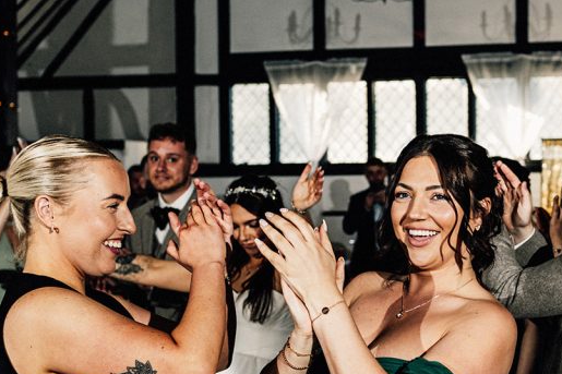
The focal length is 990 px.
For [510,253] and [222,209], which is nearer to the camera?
[222,209]

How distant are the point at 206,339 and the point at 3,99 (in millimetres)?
6065

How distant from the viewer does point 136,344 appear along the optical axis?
5.39 feet

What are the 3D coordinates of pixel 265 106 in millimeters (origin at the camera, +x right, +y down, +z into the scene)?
(-180, -1000, 12503)

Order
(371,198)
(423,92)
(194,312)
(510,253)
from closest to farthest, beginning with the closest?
1. (194,312)
2. (510,253)
3. (371,198)
4. (423,92)

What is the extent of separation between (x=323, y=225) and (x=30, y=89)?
39.7ft

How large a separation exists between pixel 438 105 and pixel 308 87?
159cm

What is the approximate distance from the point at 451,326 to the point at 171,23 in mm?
11496

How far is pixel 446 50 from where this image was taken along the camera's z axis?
11.9 m

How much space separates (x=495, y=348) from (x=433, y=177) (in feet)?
1.12

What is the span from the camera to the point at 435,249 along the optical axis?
6.14 feet

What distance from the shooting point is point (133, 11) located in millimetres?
13048

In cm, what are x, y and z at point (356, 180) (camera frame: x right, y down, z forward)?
(91, -8, 1194)

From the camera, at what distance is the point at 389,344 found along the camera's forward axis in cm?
186

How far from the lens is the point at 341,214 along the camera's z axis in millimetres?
11962

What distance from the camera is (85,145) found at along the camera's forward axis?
179cm

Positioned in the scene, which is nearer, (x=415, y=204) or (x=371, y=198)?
(x=415, y=204)

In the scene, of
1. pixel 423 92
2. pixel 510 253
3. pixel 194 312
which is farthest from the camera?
pixel 423 92

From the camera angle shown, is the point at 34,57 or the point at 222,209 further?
the point at 34,57

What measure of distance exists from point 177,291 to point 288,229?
6.23 feet

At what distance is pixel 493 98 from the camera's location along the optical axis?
11.5m

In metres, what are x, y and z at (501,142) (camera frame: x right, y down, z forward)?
(2.60, -0.53, 11.55)

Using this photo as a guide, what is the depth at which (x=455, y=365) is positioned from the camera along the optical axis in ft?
5.55
